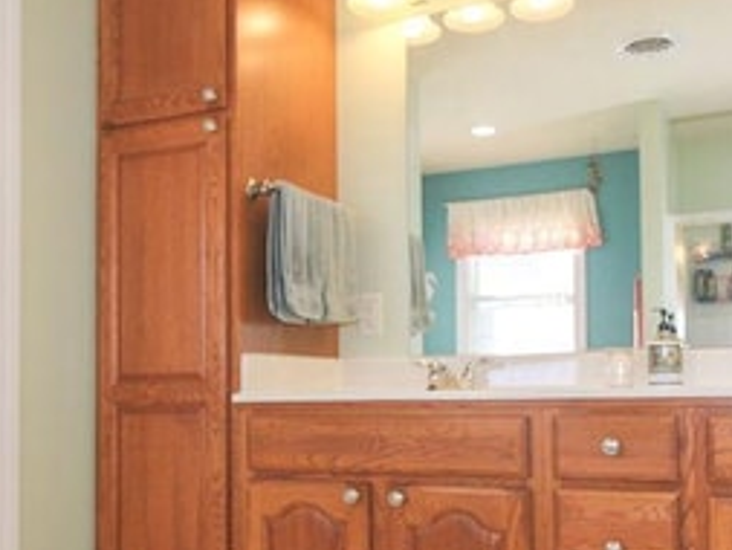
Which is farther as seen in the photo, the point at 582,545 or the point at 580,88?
the point at 580,88

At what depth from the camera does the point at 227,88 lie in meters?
2.25

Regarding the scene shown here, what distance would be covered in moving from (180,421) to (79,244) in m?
0.57

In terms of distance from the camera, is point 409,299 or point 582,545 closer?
point 582,545

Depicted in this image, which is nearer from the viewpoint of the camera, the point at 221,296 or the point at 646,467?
the point at 646,467

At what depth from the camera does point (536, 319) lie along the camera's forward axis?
7.46 ft

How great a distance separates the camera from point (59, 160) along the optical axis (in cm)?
229

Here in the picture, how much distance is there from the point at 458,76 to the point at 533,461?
1.28 metres

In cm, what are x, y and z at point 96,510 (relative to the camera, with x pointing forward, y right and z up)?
(224, -74, -66)

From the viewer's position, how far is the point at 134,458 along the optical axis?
2211 millimetres

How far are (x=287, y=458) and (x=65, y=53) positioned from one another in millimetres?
1263

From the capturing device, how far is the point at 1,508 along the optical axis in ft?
6.45

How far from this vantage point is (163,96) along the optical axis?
2.33 meters

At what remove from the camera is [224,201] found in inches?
87.1

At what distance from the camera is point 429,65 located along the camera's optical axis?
2.55m

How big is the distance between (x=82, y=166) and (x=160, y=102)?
283 millimetres

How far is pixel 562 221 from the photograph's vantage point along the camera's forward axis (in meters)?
2.29

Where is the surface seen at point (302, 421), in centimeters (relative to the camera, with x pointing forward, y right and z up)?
(199, -15, -37)

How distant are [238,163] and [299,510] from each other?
922mm

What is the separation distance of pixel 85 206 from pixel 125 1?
1.94 ft

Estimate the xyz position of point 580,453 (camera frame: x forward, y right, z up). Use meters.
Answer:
(1.66, 0.46, -0.38)
